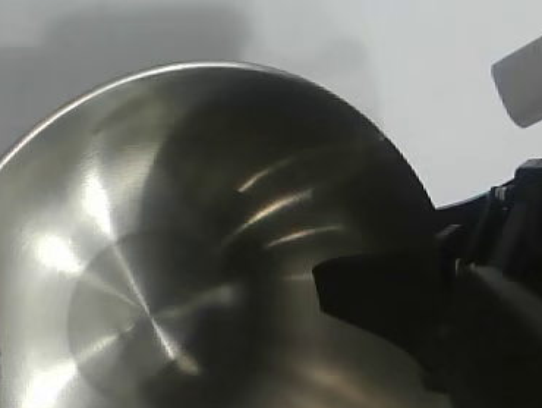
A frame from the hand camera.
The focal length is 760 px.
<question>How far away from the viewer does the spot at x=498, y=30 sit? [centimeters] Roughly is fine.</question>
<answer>~44 centimeters</answer>
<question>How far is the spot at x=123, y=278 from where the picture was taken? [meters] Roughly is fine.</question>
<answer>~0.33 meters</answer>
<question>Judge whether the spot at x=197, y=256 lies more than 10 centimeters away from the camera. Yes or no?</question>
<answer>yes</answer>
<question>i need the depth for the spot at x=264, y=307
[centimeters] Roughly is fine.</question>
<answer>~34 centimeters</answer>
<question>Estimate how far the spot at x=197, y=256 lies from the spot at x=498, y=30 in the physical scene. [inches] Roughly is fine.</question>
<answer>~9 inches</answer>
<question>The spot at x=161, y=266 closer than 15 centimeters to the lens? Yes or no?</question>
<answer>no</answer>
